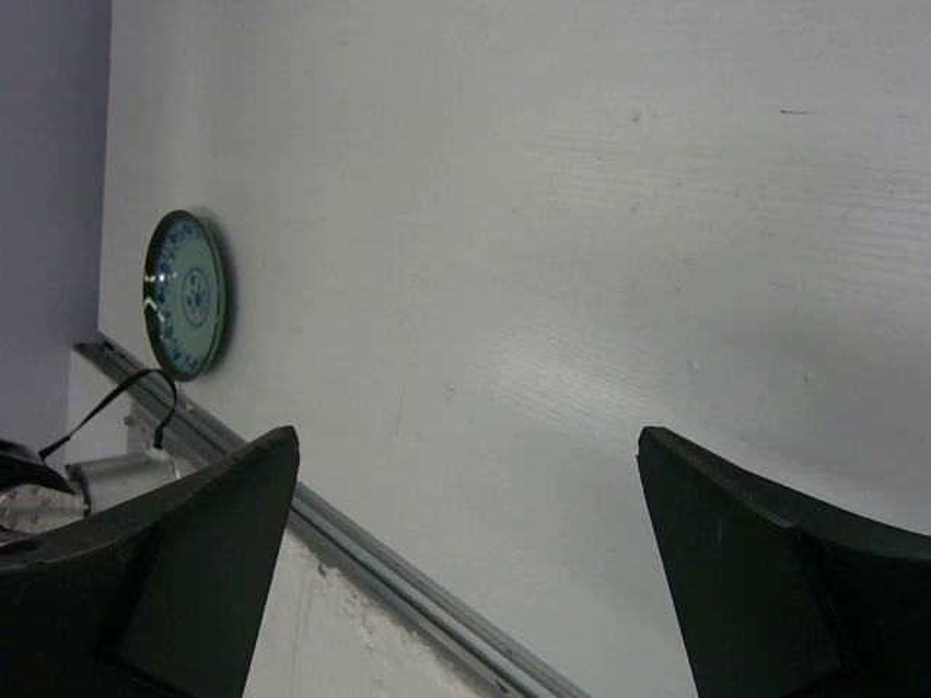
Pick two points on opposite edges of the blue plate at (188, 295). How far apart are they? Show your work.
Actual size ~ 14.7 cm
Opposite edges: (184, 211), (184, 381)
Size in the image = 381 - 211 = 170 px
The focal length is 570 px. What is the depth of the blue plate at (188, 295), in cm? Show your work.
Depth = focal length * actual size / size in the image = 570 * 14.7 / 170 = 49.3 cm
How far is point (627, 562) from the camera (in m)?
0.255
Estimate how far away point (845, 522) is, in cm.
8.3
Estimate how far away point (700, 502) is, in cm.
10.9
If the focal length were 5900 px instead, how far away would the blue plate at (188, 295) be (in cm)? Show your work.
Depth = focal length * actual size / size in the image = 5900 * 14.7 / 170 = 510.2 cm
